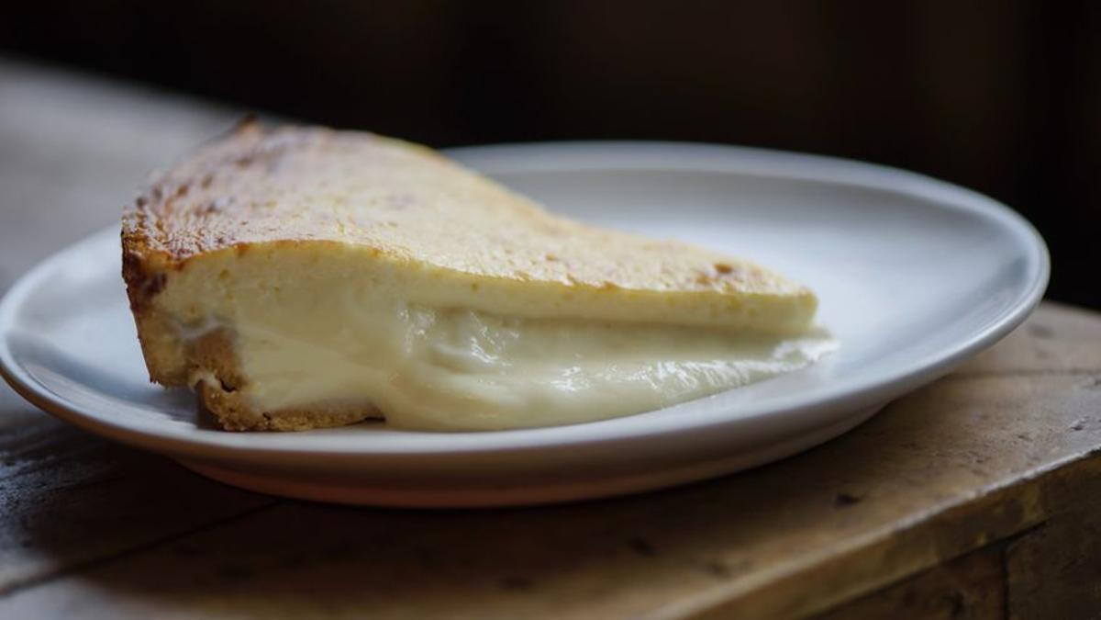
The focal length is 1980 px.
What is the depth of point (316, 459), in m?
0.287
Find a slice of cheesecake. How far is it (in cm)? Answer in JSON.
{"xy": [425, 295], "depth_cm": 32.4}
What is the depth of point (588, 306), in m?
0.331
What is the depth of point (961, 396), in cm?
34.3
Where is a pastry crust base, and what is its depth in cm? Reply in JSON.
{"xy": [233, 388], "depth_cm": 32.0}
